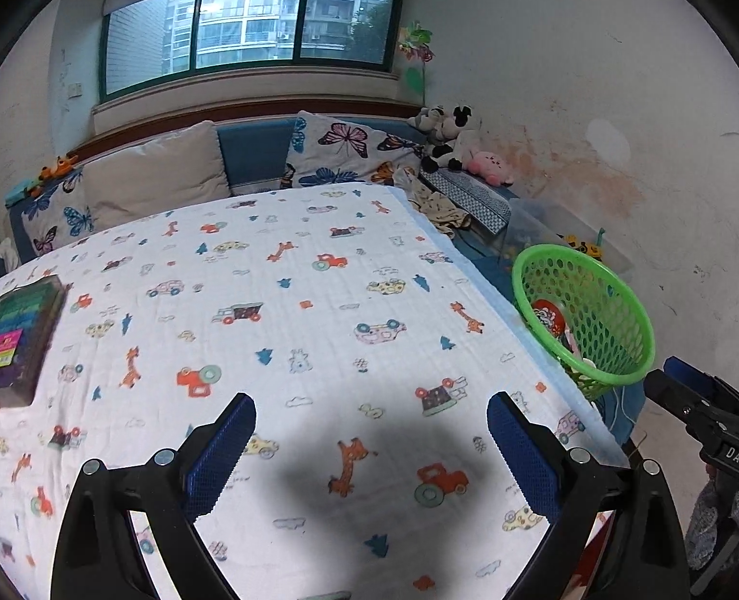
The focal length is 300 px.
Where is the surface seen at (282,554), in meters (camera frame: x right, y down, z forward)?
(-0.059, 0.170, 0.137)

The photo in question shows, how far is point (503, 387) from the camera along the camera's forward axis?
10.37 inches

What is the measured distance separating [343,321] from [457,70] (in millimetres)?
1598

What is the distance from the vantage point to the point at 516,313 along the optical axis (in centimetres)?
34.3

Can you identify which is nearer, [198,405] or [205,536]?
[205,536]

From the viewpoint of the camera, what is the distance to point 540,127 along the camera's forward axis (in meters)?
0.91

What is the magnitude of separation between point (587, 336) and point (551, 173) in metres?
0.82

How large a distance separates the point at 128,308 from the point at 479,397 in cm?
40.9

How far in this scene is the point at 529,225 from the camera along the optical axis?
2.677ft

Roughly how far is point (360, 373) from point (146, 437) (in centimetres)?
20.5

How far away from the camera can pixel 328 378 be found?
0.25 meters

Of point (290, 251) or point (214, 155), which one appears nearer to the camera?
point (290, 251)

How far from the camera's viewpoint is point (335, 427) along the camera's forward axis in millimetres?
219

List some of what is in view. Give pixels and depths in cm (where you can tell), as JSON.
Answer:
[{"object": "cartoon-print cloth", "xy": [299, 322], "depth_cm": 29.7}, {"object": "green mesh basket", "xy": [609, 304]}]

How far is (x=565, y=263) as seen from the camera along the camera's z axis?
17.23 inches

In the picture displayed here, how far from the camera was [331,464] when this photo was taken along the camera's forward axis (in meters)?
0.20

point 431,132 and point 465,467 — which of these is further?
point 431,132

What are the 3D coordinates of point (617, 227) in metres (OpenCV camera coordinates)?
(0.858, -0.264, 0.736)
